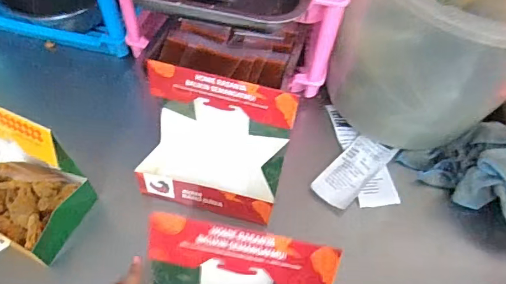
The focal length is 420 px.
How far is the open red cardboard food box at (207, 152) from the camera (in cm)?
51.2
